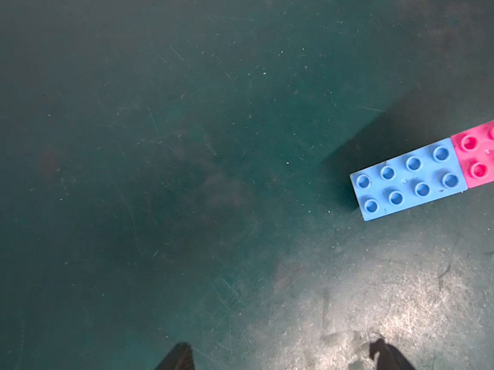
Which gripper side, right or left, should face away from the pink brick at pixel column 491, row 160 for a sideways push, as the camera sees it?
left
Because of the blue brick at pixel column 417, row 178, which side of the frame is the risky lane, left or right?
right
